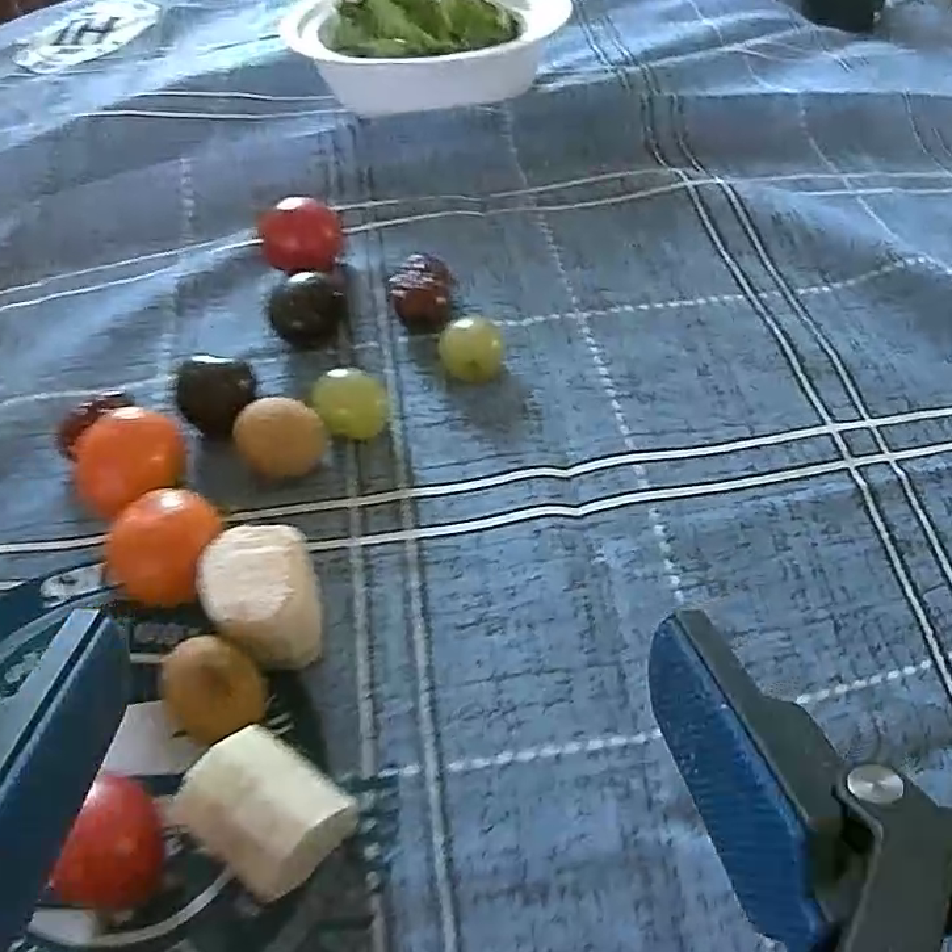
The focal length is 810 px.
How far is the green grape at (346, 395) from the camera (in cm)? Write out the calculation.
True size ~ 2.6 cm
Endpoints: (328, 370), (376, 437)
Size in the image = sqrt((376 - 328)**2 + (437 - 370)**2) = 82 px
Distance from the camera = focal length * true size / size in the image = 810 * 2.6 / 82 = 25.7 cm
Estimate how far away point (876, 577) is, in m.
0.198
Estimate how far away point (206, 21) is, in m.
0.570
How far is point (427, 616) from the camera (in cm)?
21.4
